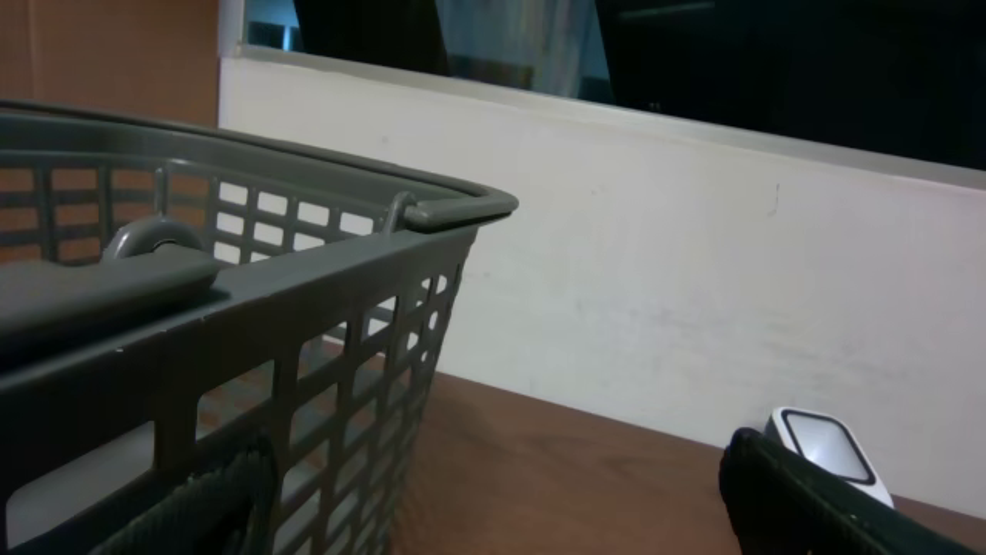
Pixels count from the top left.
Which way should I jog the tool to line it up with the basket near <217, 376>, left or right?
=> Left
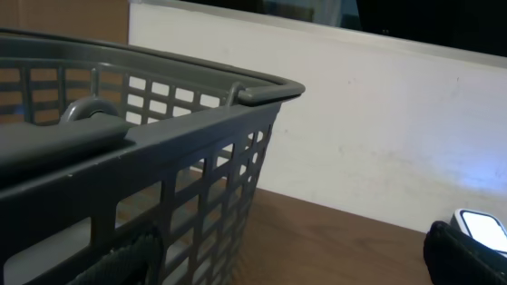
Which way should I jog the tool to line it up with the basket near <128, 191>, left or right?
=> Left
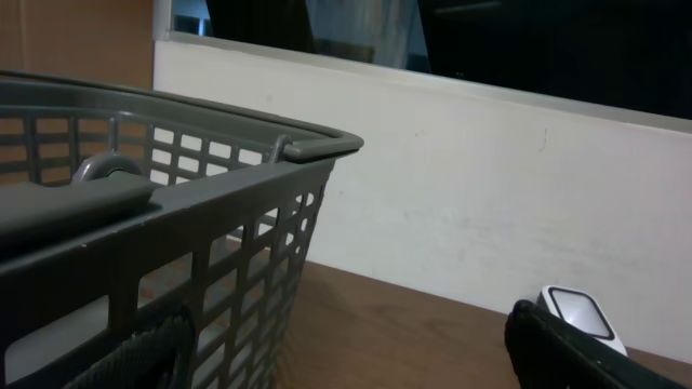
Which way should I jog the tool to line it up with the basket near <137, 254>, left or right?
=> Left
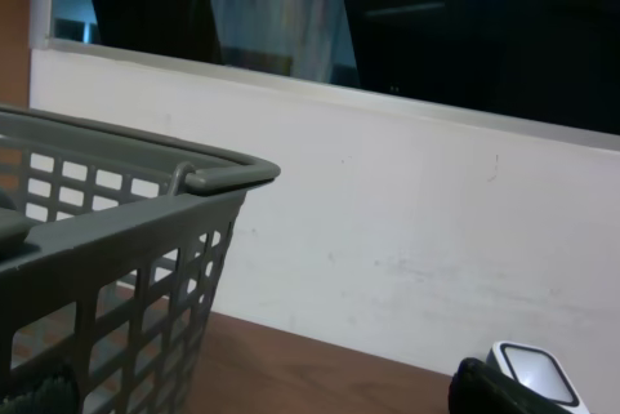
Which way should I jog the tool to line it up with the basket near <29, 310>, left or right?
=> Left
